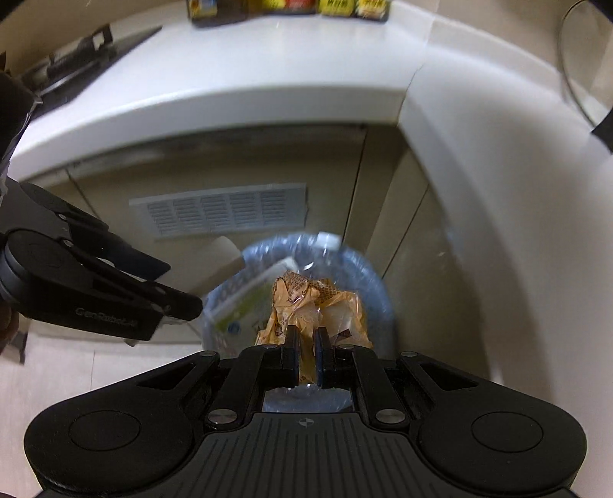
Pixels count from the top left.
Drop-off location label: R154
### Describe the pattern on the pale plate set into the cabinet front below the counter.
It has rows of narrow slots, like a vent.

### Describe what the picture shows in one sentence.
A black robot gripper holds a crumpled orange-brown wrapper over a bin lined with a bluish bag, beside a white kitchen counter with beige cabinets below.

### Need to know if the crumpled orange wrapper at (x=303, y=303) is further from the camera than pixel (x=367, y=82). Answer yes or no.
no

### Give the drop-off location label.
R154

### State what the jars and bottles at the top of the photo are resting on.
They are on the white countertop.

